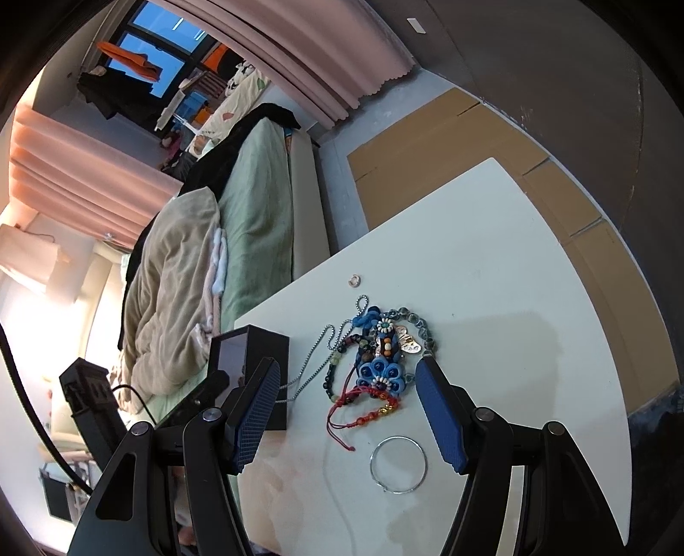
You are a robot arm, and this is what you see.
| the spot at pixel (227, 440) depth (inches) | 2.5 |
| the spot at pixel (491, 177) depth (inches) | 8.1 |
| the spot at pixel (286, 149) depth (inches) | 40.2 |
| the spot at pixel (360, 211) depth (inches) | 40.1 |
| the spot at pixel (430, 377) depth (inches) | 3.8 |
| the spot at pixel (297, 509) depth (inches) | 8.0 |
